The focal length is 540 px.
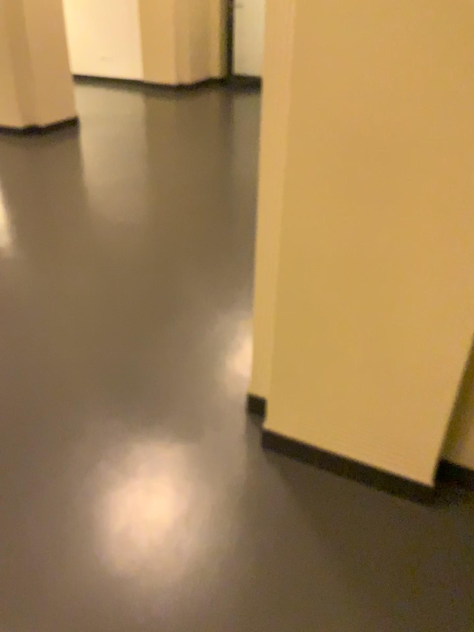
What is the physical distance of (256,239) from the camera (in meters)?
1.58

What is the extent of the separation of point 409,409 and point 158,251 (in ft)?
6.73

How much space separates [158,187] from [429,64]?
3310 mm

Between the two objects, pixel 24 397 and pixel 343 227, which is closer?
pixel 343 227

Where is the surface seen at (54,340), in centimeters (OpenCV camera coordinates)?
(-81, 14, 238)

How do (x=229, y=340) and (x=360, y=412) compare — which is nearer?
(x=360, y=412)

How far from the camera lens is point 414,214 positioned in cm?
124

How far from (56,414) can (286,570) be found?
3.29 ft

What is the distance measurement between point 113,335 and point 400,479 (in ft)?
4.53

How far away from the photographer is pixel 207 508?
1647mm

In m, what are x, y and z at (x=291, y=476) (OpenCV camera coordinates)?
(0.18, 0.55, 1.76)

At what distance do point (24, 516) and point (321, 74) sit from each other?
4.83 feet

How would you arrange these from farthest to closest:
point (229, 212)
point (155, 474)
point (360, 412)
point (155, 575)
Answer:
point (229, 212) → point (155, 474) → point (360, 412) → point (155, 575)

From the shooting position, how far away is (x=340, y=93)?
1.19 meters

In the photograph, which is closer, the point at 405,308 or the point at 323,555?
the point at 405,308

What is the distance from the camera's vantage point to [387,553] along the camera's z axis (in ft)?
5.02

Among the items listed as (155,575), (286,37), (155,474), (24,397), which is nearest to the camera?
(286,37)

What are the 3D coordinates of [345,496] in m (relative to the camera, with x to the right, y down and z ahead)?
(0.34, 0.59, 1.69)

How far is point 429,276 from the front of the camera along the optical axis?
1287 millimetres

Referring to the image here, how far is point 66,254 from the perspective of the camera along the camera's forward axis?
10.3ft

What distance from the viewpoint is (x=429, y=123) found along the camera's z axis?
1.13m

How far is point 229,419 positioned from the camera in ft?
6.52

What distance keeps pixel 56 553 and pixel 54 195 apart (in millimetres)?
3076
